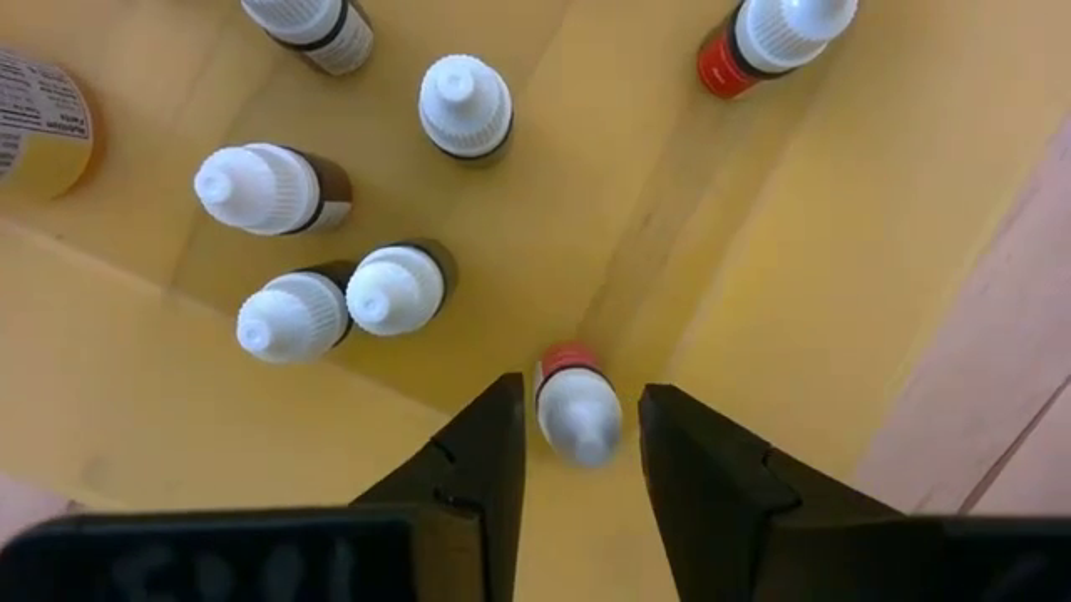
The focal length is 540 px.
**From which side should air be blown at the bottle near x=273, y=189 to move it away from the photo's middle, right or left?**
right

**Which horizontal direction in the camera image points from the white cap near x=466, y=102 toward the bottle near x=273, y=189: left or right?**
left

